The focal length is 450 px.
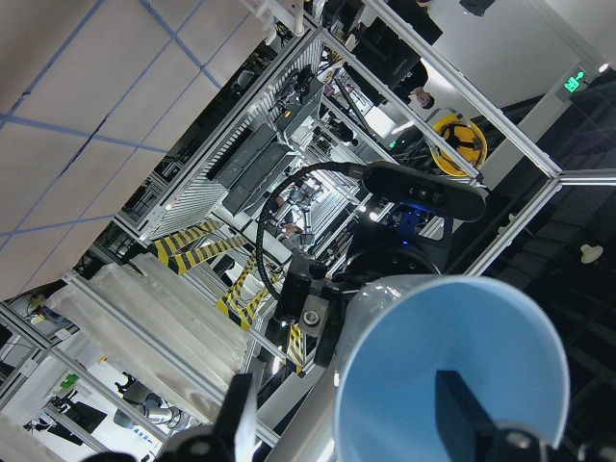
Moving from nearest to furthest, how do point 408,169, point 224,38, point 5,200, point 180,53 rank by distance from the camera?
point 408,169 < point 5,200 < point 180,53 < point 224,38

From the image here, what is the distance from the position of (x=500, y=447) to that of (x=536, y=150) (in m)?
1.51

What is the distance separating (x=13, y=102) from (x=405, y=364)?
61.4 centimetres

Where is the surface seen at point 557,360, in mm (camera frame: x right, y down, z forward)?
(90, 47, 162)

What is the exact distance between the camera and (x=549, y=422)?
16.3cm

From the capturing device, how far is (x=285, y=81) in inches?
74.83

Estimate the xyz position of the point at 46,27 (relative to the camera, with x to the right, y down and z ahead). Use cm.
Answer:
(-31.3, -24.4, 52.7)

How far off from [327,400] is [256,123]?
192.5 cm

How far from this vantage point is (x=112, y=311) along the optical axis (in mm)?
1412

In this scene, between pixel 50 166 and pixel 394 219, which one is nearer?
pixel 394 219

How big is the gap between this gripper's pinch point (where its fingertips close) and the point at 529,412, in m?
0.07

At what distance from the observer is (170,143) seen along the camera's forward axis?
4.129ft

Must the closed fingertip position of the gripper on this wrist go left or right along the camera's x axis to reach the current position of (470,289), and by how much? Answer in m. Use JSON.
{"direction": "right", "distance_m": 0.051}

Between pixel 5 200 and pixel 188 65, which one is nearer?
pixel 5 200

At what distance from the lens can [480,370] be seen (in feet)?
0.60

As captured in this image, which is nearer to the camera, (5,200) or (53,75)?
(53,75)

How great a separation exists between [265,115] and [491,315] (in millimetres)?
2012

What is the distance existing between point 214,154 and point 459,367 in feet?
5.83

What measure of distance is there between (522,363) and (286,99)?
2.14 m

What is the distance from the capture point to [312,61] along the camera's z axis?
2.06m

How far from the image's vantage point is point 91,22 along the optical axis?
1.935 feet

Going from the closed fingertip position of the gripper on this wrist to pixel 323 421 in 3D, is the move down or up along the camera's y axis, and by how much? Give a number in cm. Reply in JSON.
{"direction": "down", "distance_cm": 5.7}

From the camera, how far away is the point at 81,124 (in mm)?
764

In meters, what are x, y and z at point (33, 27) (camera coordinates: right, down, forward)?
(-0.317, -0.235, 0.507)

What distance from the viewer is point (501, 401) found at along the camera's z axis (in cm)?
17.4

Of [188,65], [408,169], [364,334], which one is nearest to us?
[364,334]

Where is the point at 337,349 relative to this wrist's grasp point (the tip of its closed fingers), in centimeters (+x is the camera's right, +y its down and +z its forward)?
(0.0, -0.5, 4.1)
